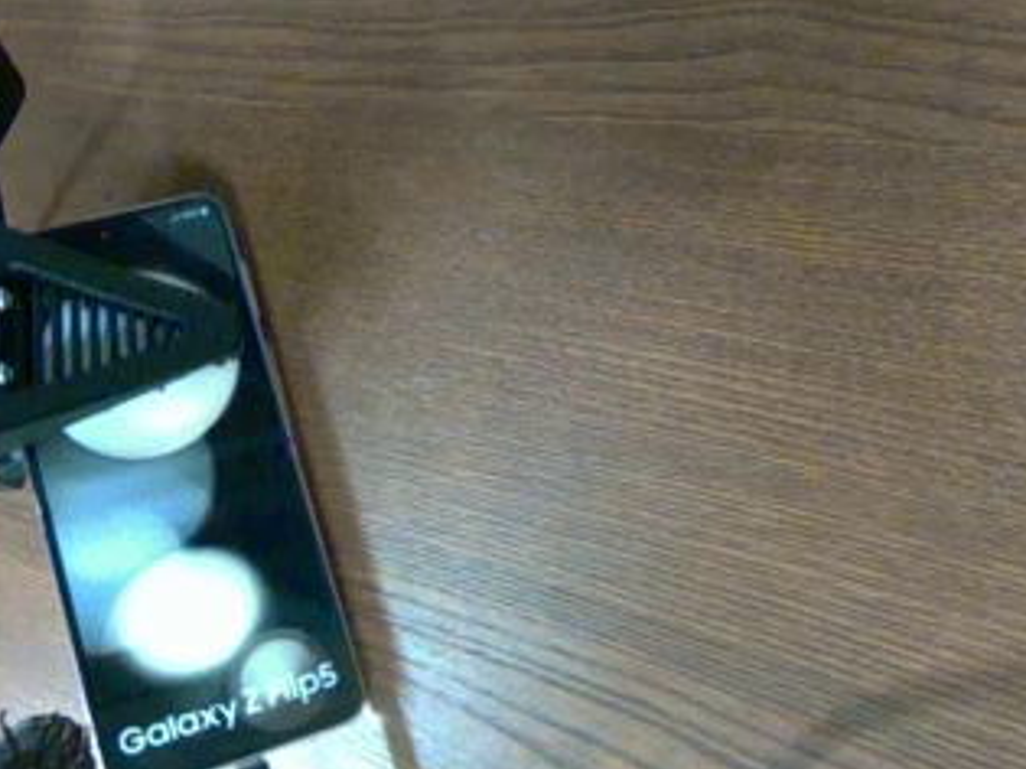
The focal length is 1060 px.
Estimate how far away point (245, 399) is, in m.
0.313
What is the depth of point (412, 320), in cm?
29.0
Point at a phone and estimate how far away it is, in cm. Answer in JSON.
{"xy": [213, 643], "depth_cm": 30.5}
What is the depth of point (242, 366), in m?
0.313
